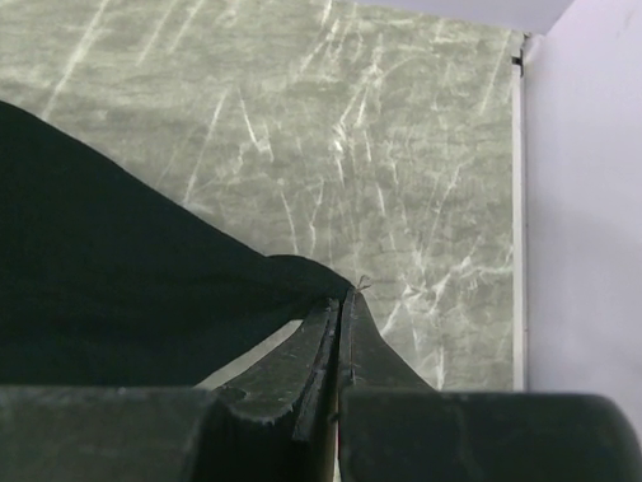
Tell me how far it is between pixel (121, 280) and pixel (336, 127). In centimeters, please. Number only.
19.3

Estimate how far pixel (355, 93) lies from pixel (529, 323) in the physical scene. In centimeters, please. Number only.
23.4

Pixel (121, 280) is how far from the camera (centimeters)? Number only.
33.1

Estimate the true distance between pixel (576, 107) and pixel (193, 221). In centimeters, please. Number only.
30.8

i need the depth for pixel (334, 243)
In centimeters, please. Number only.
37.8

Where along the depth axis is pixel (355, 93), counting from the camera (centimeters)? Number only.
40.6

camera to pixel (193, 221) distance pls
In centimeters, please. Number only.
36.1

